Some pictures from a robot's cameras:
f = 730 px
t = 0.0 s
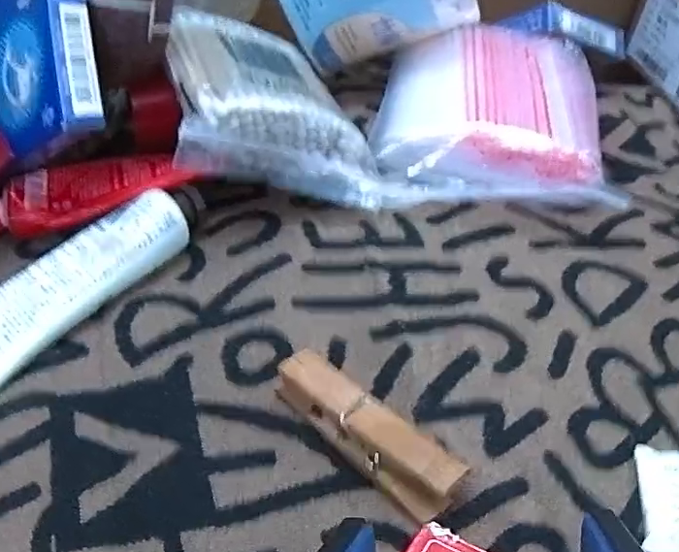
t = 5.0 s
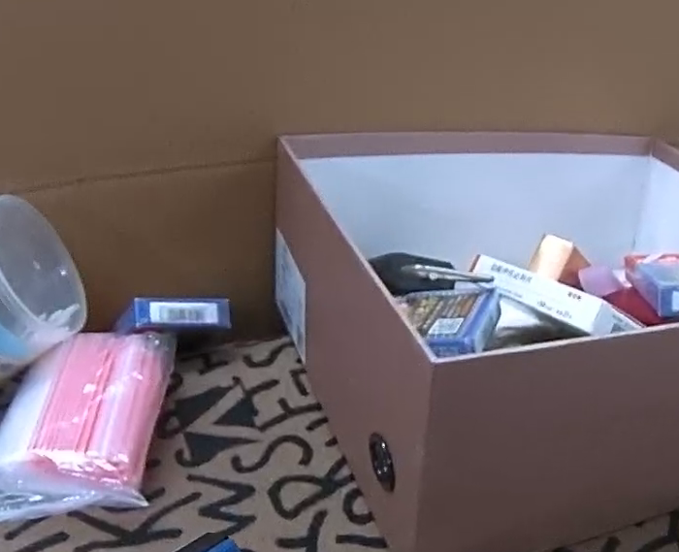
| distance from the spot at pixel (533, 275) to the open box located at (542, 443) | 16.0 cm |
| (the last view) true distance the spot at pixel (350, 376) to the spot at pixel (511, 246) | 24.7 cm |
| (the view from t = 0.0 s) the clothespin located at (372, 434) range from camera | 18.4 cm |
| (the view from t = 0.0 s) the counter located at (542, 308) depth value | 24.4 cm |
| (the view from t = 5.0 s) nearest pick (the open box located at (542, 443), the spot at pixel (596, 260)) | the open box located at (542, 443) |
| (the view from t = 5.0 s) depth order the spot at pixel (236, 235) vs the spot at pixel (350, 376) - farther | the spot at pixel (236, 235) |
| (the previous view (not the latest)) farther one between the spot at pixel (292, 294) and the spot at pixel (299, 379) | the spot at pixel (292, 294) |
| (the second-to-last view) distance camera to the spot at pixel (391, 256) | 26.0 cm |
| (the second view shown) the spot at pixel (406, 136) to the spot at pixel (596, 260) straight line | 20.1 cm |
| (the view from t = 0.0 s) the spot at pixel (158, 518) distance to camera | 17.5 cm |
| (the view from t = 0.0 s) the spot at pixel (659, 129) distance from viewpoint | 36.5 cm |
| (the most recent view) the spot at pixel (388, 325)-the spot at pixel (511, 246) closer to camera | the spot at pixel (388, 325) |
